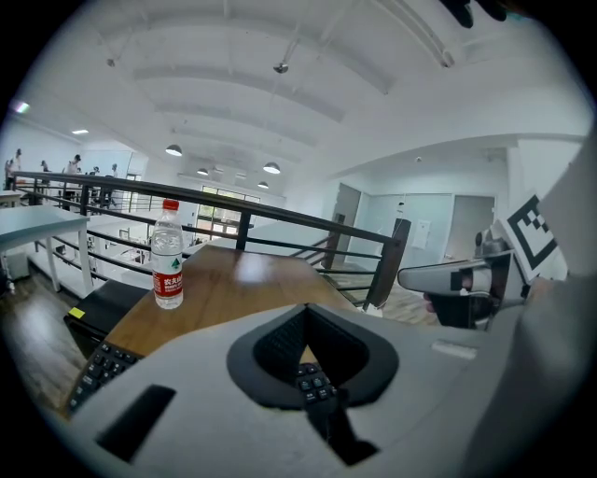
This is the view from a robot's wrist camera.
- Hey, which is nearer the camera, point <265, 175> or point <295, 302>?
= point <295, 302>
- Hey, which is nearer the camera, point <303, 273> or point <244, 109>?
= point <303, 273>
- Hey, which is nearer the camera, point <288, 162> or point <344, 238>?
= point <344, 238>
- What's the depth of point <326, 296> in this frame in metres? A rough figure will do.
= 0.5
